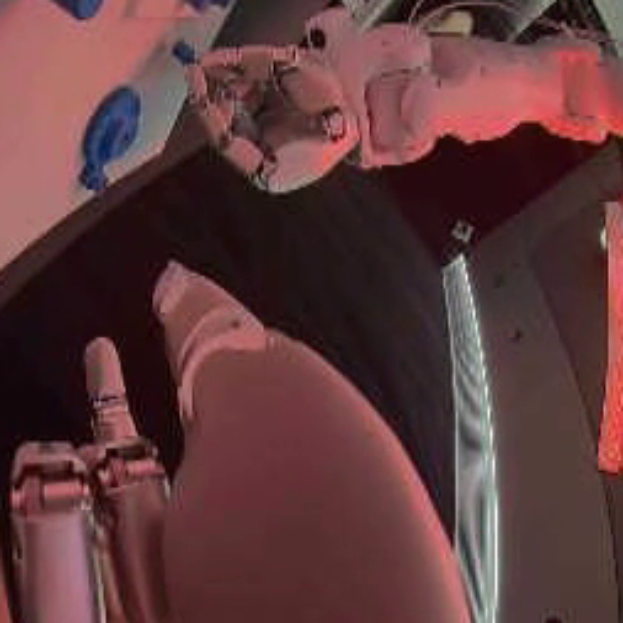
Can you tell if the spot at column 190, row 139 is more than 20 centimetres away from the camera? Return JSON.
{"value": true}

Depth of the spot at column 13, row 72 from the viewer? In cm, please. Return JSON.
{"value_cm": 10.9}

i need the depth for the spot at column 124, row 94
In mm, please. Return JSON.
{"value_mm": 218}

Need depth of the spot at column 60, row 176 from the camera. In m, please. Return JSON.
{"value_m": 0.205}

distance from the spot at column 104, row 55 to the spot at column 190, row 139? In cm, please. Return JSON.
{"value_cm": 34.3}

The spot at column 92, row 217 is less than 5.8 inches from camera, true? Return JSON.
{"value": false}

